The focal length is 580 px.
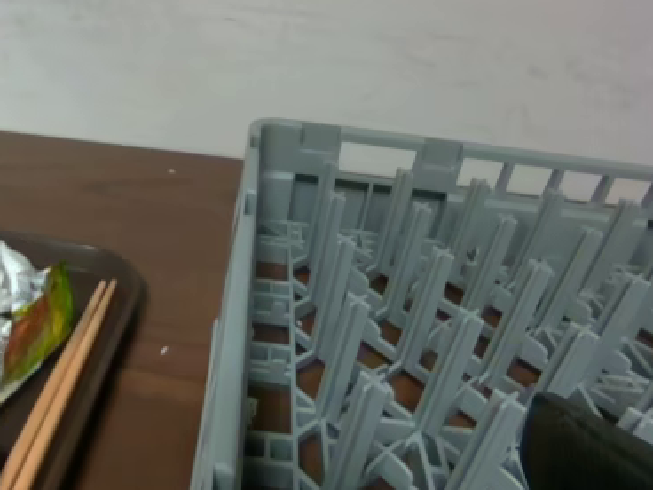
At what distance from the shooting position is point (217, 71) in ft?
1.83

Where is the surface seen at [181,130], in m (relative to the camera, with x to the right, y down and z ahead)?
(-0.152, -0.120, 0.585)

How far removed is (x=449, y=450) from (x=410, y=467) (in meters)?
0.03

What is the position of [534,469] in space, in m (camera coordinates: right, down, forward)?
(0.030, 0.033, 0.090)

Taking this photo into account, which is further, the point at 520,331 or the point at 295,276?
the point at 295,276

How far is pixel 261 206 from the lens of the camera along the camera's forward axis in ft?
1.49

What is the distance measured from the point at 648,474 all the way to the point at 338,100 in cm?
54.2

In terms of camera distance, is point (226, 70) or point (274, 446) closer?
point (274, 446)

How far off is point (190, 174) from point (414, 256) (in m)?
0.25

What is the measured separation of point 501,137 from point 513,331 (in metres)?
0.33

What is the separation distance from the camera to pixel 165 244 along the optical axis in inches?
17.32

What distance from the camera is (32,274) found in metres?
0.34

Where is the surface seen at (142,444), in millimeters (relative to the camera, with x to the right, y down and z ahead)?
(-93, 101, 281)

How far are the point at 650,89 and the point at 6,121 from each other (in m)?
0.65

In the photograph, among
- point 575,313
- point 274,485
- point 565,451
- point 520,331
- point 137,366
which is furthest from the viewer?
point 575,313

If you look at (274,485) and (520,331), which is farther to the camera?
(520,331)

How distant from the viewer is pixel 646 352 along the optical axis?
16.63 inches

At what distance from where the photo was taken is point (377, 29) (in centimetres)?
55.5

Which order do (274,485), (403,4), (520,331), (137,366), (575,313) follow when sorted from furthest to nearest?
1. (403,4)
2. (575,313)
3. (520,331)
4. (137,366)
5. (274,485)

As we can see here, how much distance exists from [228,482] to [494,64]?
52.0cm

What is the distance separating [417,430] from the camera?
310 mm

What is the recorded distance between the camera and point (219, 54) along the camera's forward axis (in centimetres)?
54.9

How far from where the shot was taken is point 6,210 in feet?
1.43
